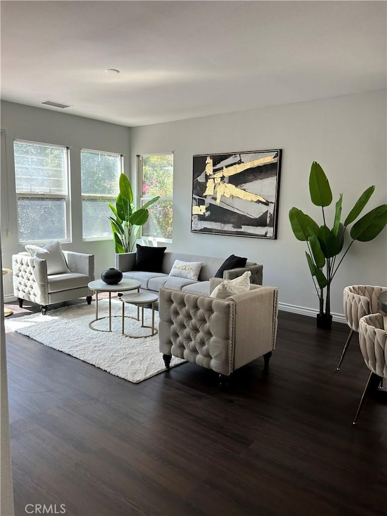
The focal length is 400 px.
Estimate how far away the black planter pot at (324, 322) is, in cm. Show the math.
Endpoints: (324, 313), (324, 330)
Real span ≈ 20.7 cm
Span in the image = 330 - 313 = 17 px
Distance from the camera = focal length × real span / span in the image = 400 × 20.7 / 17 = 487.1 cm
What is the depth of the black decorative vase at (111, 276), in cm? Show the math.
Endpoints: (100, 276), (122, 276)
Real span ≈ 25.4 cm
Span in the image = 122 - 100 = 22 px
Distance from the camera = focal length × real span / span in the image = 400 × 25.4 / 22 = 461.8 cm
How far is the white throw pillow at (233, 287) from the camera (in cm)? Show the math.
Endpoints: (210, 295), (250, 280)
Real span ≈ 36.4 cm
Span in the image = √((250 - 210)² + (295 - 280)²) = 43 px
Distance from the camera = focal length × real span / span in the image = 400 × 36.4 / 43 = 338.6 cm
